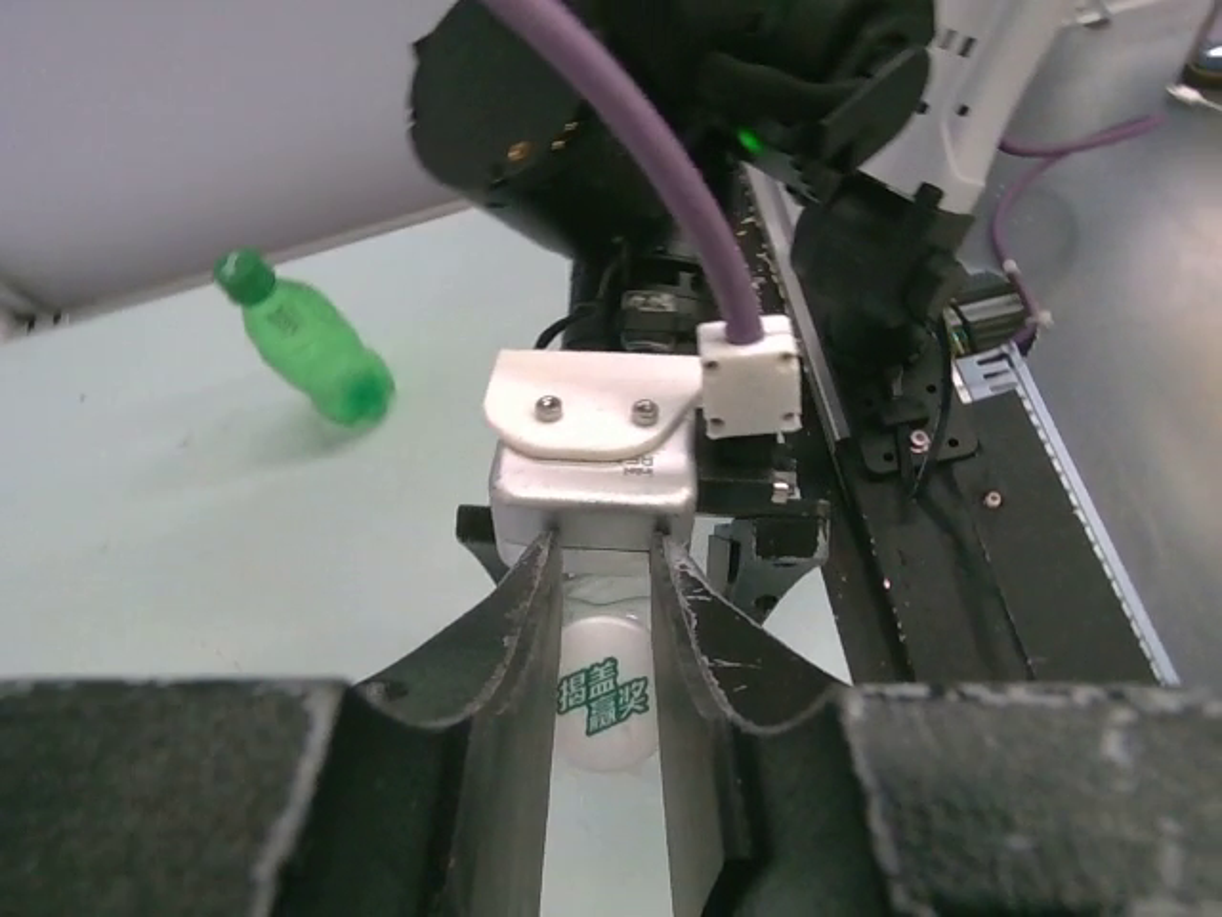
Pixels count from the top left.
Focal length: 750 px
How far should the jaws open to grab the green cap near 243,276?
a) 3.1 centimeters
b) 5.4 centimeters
a) 3.1 centimeters
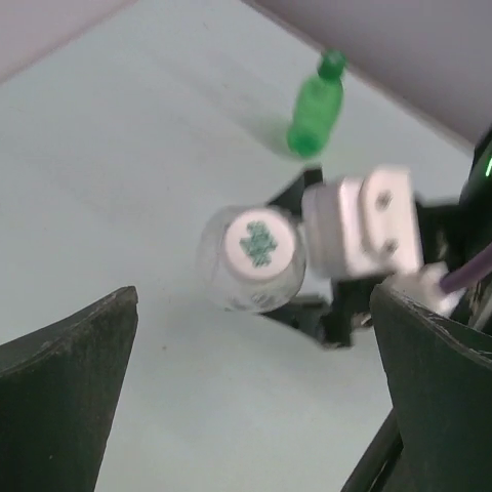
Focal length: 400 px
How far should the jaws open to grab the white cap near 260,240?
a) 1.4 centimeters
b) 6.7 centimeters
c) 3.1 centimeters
c) 3.1 centimeters
